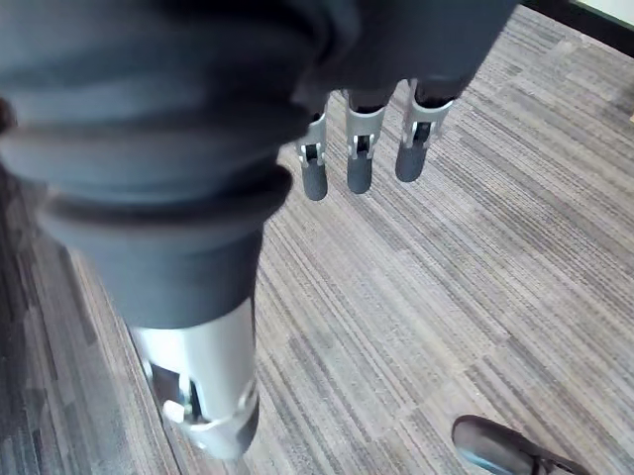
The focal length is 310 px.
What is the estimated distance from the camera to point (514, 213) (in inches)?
20.30

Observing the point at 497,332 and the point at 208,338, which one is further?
the point at 497,332

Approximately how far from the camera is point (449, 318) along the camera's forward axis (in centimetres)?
51.1

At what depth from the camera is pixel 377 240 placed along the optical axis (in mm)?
579

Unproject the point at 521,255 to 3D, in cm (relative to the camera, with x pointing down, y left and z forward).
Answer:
(0.5, -34.9, 49.9)

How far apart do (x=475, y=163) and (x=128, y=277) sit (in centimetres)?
61.7

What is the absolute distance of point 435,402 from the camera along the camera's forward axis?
0.491 meters

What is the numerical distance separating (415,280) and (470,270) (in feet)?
0.282

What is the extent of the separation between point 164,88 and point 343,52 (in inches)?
1.59

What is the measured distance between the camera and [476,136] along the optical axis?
56.5 centimetres

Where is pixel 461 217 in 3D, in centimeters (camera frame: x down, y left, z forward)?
(-6.1, -27.4, 54.1)

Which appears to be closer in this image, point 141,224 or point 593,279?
point 141,224

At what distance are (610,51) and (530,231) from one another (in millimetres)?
361

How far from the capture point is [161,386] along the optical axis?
8.6cm

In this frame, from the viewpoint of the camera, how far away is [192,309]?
74mm

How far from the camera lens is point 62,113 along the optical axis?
53 mm

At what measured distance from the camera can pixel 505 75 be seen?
1.879ft

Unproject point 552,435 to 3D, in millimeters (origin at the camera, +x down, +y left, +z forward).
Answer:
(258, -352, 437)

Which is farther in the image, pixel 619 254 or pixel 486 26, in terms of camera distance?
pixel 619 254

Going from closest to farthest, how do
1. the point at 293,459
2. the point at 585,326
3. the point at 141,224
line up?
the point at 141,224 → the point at 585,326 → the point at 293,459

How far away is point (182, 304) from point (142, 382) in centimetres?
70.1

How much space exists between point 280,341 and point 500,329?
1.198 feet

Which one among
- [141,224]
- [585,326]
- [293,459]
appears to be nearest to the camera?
[141,224]
